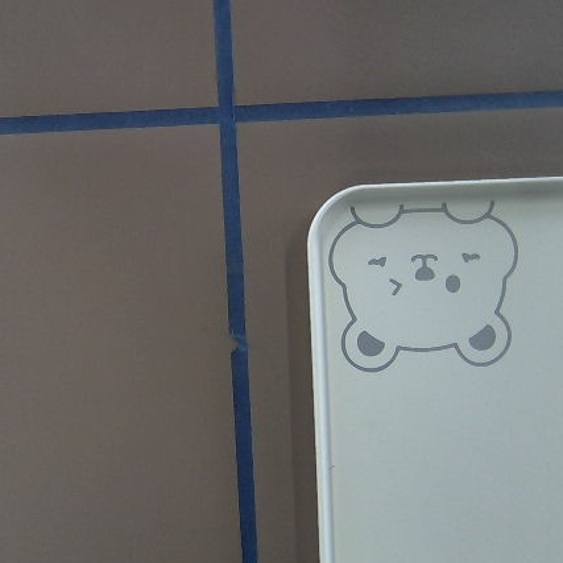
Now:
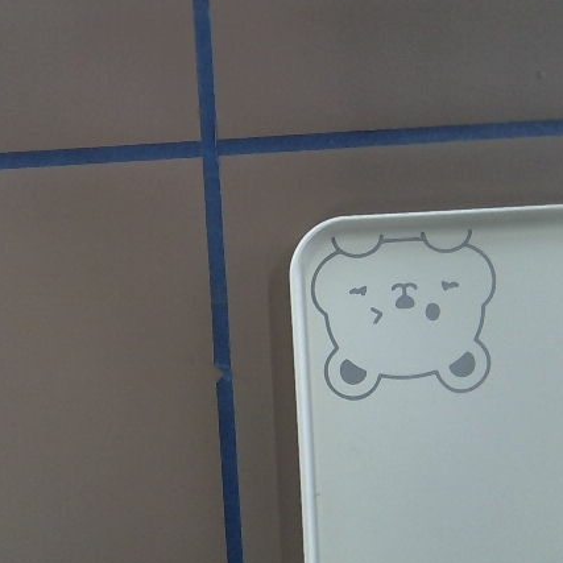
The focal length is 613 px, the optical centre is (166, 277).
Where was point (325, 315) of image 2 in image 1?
[342, 286]
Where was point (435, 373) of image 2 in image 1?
[455, 346]
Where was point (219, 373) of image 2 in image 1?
[234, 343]
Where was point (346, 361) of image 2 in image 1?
[363, 333]
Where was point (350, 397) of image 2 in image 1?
[367, 369]
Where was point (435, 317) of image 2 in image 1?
[455, 289]
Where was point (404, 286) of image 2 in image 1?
[424, 258]
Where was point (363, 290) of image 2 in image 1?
[382, 261]
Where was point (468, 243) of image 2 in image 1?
[491, 214]
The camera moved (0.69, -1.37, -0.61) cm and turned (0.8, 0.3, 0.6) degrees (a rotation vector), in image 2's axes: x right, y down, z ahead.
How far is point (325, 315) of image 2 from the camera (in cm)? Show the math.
In image 1: (342, 286)
Lens distortion: small
With the camera's turn undone = (342, 286) rotated by (-0.8, -0.3, -0.6) degrees = (339, 293)
Shift in y = 293 - 315 = -22 px
Pixels from centre = 293 - 277 = 16 px
Depth = (focal length * move down - pixels from centre * move ahead) / shift = (613 * (-1.37) - 16 * (-0.61)) / (-22) = (-839.81 - (-9.76)) / (-22) = -830.05 / (-22) = 37.7 cm
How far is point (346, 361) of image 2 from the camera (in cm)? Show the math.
In image 1: (363, 333)
Lens distortion: small
With the camera's turn undone = (363, 333) rotated by (-0.8, -0.3, -0.6) degrees = (360, 339)
Shift in y = 339 - 361 = -22 px
Pixels from centre = 339 - 277 = 62 px
Depth = (focal length * move down - pixels from centre * move ahead) / shift = (613 * (-1.37) - 62 * (-0.61)) / (-22) = (-839.81 - (-37.82)) / (-22) = -801.99 / (-22) = 36.5 cm
